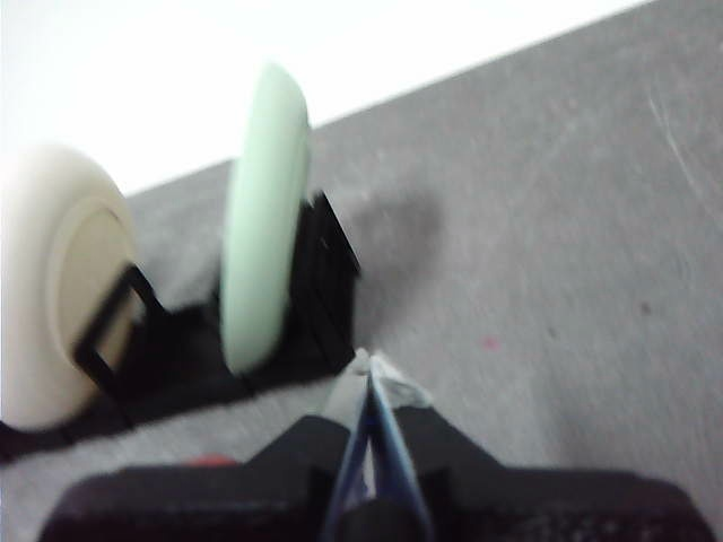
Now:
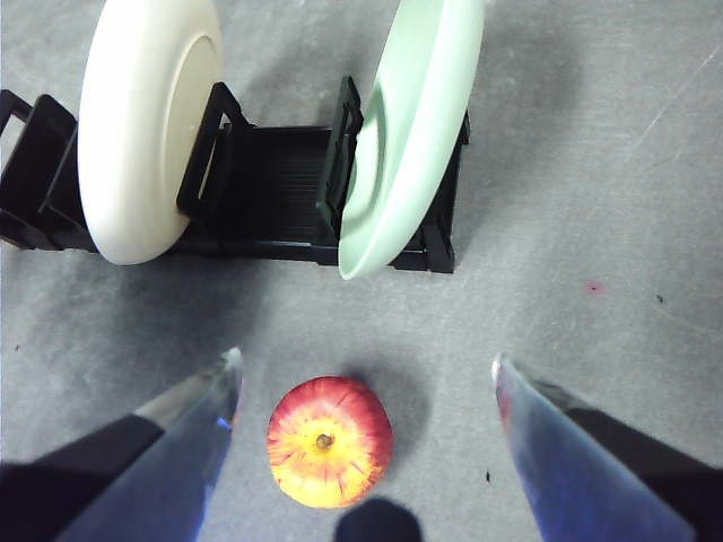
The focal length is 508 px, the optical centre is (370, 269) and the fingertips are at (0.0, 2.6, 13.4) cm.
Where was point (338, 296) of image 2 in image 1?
[243, 431]
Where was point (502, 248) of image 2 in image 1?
[399, 338]
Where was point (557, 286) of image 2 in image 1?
[455, 351]
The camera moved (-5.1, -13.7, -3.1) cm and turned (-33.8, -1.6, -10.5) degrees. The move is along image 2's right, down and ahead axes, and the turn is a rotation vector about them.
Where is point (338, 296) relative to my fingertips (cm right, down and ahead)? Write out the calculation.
Match in image 1: (243, 431)
Lens distortion: small
Without the rotation = (243, 431) rotated by (33.8, 1.6, 10.5) degrees = (259, 99)
Disparity in y = 99 - 296 = -197 px
Pixels from centre = 99 - 269 = -170 px
Depth = (focal length * move down - pixels from centre * move ahead) / disparity = (508 * (-13.7) - (-170) * (-3.1)) / (-197) = (-6959.6 - 527) / (-197) = -7486.6 / (-197) = 38.0 cm
Right of the camera = (x - centre x) * depth / focal length = (338 - 370) * 38.0 / 508 = -2.4 cm
Down from the camera = (y - centre y) * depth / focal length = (296 - 269) * 38.0 / 508 = 2.0 cm
Offset = (right, down, depth) - fingertips = (-2.4, 2.0, 38.0) - (0.0, 2.6, 13.4) = (-2.4, -0.6, 24.6) cm
Would closing now pinch that exact spot? no
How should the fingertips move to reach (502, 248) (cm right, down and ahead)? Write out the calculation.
Match in image 1: (399, 338)
Lens distortion: small
Without the rotation = (399, 338) rotated by (33.8, 1.6, 10.5) degrees = (433, 29)
Disparity in y = 29 - 248 = -219 px
Pixels from centre = 29 - 269 = -240 px
Depth = (focal length * move down - pixels from centre * move ahead) / disparity = (508 * (-13.7) - (-240) * (-3.1)) / (-219) = (-6959.6 - 744) / (-219) = -7703.6 / (-219) = 35.2 cm
Right of the camera = (x - centre x) * depth / focal length = (502 - 370) * 35.2 / 508 = 9.1 cm
Down from the camera = (y - centre y) * depth / focal length = (248 - 269) * 35.2 / 508 = -1.5 cm
Offset = (right, down, depth) - fingertips = (9.1, -1.5, 35.2) - (0.0, 2.6, 13.4) = (9.1, -4.1, 21.8) cm
Would closing now pinch that exact spot? no
